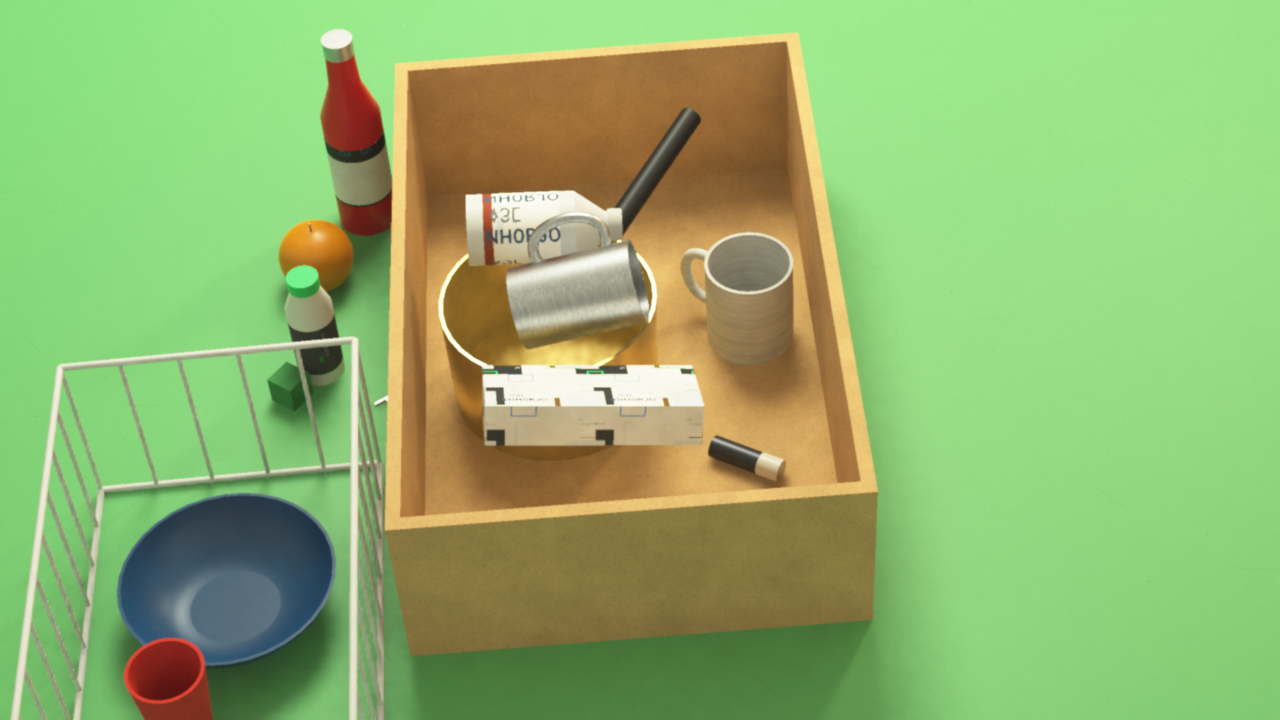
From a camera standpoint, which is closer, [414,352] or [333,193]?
[414,352]

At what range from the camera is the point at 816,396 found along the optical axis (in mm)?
2154

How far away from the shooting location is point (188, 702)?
1842mm

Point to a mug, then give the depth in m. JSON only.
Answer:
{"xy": [576, 288], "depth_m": 2.028}

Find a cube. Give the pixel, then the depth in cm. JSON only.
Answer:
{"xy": [289, 386], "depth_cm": 216.3}

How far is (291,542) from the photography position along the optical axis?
80.32 inches

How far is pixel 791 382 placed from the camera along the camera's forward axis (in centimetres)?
216.9

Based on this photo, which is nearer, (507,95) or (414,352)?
(414,352)

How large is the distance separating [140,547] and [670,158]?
0.621m

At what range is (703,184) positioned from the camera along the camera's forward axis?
2369 millimetres

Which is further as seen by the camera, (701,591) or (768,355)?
(768,355)

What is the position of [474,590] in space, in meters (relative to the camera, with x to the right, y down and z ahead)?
(-0.138, 0.193, 1.912)

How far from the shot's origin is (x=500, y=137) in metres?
2.326

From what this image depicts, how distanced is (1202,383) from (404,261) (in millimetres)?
752

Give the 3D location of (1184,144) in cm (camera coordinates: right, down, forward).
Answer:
(56.6, -22.4, 237.9)

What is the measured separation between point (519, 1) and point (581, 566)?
36.12 inches

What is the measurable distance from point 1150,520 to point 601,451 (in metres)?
0.500

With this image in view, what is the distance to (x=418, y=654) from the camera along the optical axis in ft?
6.466

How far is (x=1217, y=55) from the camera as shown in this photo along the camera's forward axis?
2476 millimetres
